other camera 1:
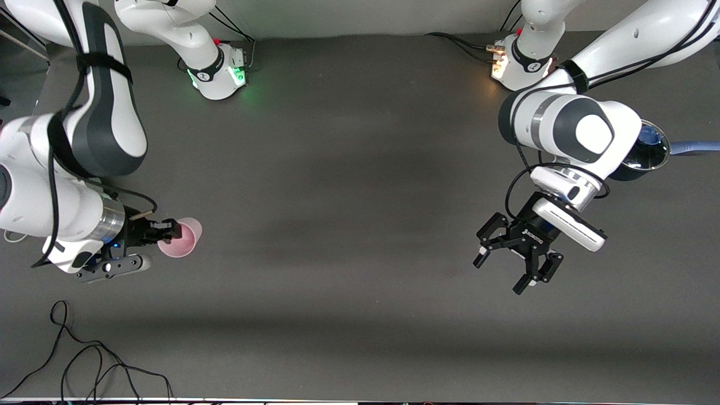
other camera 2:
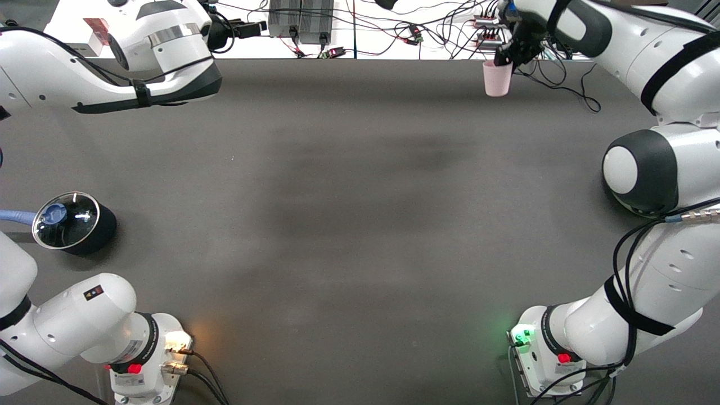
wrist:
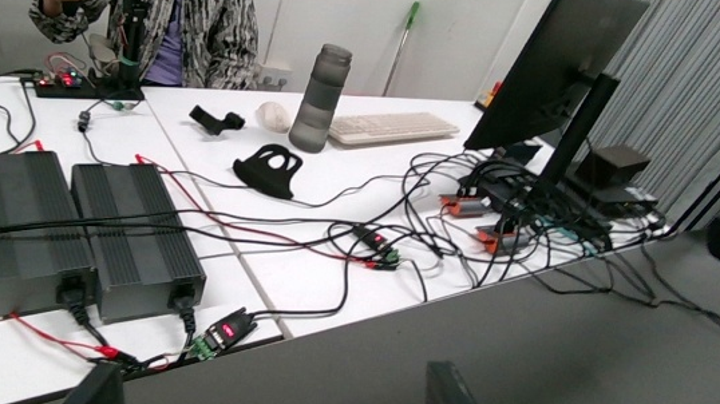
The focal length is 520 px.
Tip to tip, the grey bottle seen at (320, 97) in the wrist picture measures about 22.0 centimetres.
